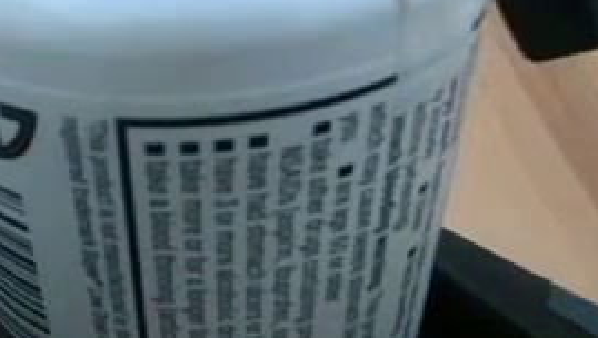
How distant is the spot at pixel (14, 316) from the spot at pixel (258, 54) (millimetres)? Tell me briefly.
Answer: ~37 millimetres
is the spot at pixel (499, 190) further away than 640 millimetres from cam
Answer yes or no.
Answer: No
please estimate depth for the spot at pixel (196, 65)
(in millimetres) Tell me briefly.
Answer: Roughly 44 millimetres.
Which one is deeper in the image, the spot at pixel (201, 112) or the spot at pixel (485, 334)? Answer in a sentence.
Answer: My answer is the spot at pixel (485, 334).
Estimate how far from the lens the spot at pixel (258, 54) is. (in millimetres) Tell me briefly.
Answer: Roughly 45 millimetres from the viewpoint.
